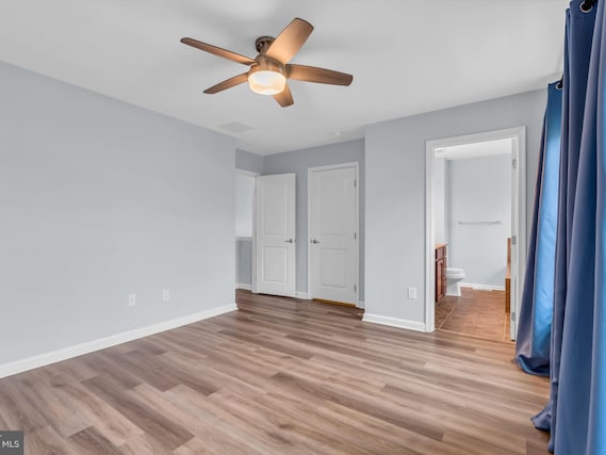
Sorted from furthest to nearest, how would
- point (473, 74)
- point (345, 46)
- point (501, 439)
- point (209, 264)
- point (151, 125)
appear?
point (209, 264) → point (151, 125) → point (473, 74) → point (345, 46) → point (501, 439)

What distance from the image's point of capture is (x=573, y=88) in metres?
1.38

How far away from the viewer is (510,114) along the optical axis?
10.5 feet

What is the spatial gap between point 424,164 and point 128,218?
327cm

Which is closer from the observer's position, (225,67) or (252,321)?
(225,67)

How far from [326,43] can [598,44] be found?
5.24 feet

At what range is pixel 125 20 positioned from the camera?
78.5 inches

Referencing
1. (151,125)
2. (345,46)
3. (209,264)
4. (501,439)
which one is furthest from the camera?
(209,264)

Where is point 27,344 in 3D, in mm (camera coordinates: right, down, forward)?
(-2275, 965, 2530)

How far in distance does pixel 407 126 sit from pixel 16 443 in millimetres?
4180

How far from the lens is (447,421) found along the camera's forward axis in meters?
1.97

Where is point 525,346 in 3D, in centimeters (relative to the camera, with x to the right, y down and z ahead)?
(187, 100, 275)

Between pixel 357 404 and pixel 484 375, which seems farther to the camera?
pixel 484 375

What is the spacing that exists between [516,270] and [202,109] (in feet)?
12.0

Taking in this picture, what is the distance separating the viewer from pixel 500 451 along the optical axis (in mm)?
1717

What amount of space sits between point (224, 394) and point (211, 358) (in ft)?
2.18

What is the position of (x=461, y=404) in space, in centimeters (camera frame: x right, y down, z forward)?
(105, 118, 216)

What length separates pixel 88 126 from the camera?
296 cm

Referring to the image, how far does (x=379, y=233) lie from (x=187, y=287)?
2443 mm

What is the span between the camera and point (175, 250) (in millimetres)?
3729

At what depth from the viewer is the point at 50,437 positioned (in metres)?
1.74

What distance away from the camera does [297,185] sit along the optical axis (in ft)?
17.6

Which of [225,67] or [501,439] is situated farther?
[225,67]
